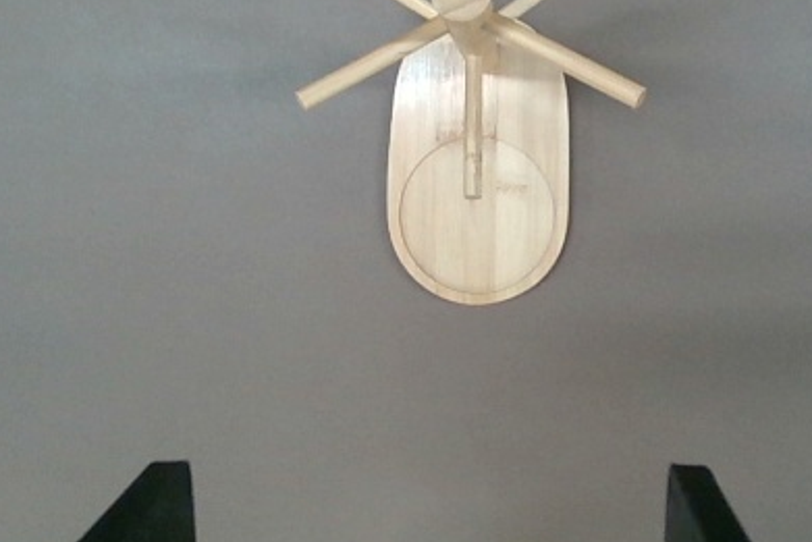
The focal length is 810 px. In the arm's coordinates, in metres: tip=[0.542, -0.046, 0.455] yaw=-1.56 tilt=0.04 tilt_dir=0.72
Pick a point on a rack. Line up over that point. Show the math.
Rack: pixel (478, 190)
Spot straight below the gripper: (485, 257)
Offset right in the picture ≈ -0.003 m
Offset up in the picture ≈ 0.051 m
Picture right, in the arm's axes = (cos(yaw), sin(yaw)) = (cos(-1.56), sin(-1.56)) = (0.011, -1.000)
Picture up, in the arm's axes = (-sin(yaw), cos(yaw)) = (1.000, 0.011)
Move = offset right * picture right + offset up * picture up = -0.003 * (0.011, -1.000) + 0.051 * (1.000, 0.011) = (0.051, 0.004) m
New position = tip + move = (0.542, -0.046) + (0.051, 0.004) = (0.593, -0.042) m
Distance to move = sqrt(0.051^2 + 0.004^2) = 0.051 m
Already lined up (within 0.02 m)? 0.051 >= 0.02, so no
